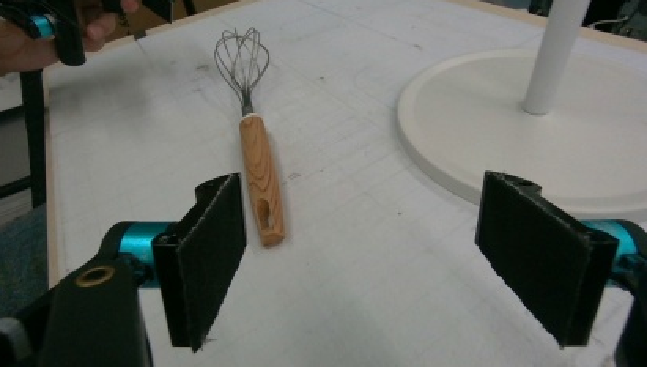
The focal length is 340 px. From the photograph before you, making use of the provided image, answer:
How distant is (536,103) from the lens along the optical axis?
0.25m

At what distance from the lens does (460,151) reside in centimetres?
23.5

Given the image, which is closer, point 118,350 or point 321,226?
point 118,350

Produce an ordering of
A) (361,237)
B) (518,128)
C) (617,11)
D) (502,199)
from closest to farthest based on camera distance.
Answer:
(502,199), (361,237), (518,128), (617,11)

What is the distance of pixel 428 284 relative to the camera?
0.18 metres

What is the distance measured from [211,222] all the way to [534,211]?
3.08 inches

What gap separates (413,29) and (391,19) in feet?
0.14

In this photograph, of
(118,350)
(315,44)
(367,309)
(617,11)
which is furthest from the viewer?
(617,11)

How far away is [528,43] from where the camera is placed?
0.35m

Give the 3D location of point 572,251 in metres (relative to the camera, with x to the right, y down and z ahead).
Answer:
(0.052, 0.014, 0.071)

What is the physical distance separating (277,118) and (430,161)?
0.478 ft

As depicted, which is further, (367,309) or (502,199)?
(367,309)

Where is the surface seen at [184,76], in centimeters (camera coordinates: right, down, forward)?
(-16.2, -12.5, 39.9)

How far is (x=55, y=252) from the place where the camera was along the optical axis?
0.23 meters

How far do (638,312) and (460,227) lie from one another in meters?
0.15

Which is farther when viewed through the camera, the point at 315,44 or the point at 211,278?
the point at 315,44

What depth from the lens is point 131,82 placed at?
0.41m

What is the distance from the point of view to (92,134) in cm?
33.3

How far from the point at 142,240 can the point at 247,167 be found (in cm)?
17.1

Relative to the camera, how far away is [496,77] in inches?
11.67

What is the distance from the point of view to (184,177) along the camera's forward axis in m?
0.27

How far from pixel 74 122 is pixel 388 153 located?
12.84 inches

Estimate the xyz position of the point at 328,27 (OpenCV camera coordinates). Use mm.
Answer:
(6, -207, 452)
